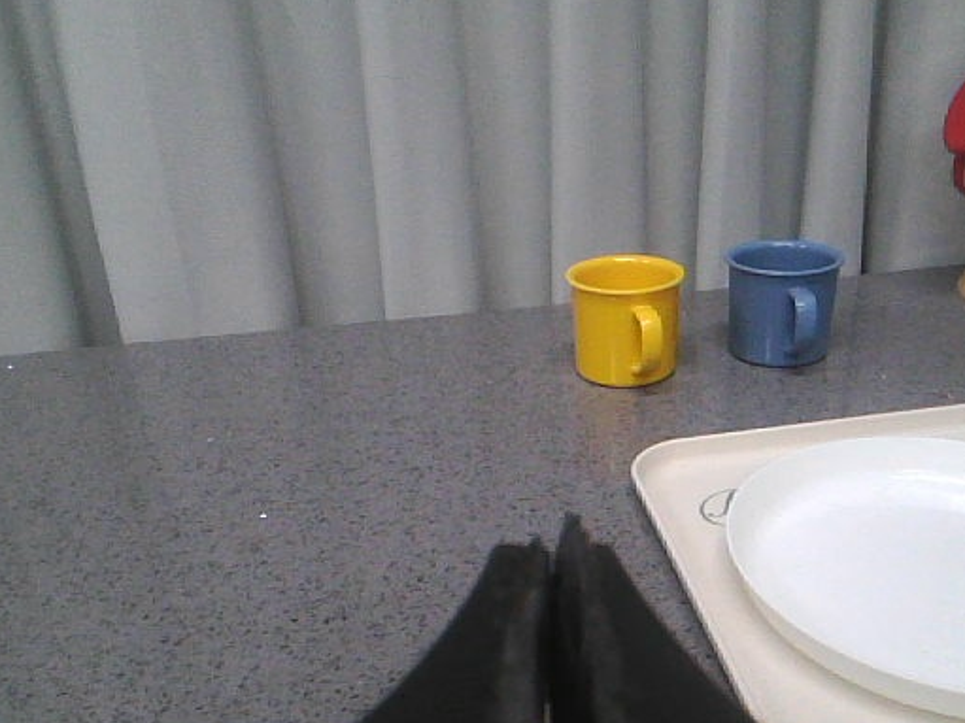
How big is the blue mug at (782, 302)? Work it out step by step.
True size: about 6.6 cm
Edges: (729, 302), (833, 302)
Size in the image = 833 - 729 = 104 px
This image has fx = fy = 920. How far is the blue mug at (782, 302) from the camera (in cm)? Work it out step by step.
Distance = focal length * true size / size in the image = 920 * 6.6 / 104 = 58.4 cm
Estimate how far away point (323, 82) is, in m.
0.675
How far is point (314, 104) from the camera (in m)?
0.680
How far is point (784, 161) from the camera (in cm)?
75.9
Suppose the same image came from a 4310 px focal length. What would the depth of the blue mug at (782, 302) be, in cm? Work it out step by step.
Distance = focal length * true size / size in the image = 4310 * 6.6 / 104 = 273.5 cm
